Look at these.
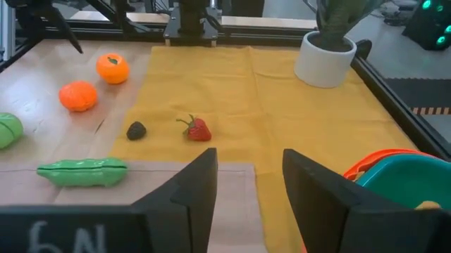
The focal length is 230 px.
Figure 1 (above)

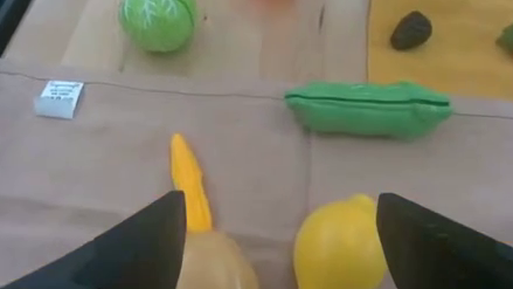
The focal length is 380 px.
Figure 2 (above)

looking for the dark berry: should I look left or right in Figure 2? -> Right
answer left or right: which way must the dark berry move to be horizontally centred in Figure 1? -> Right
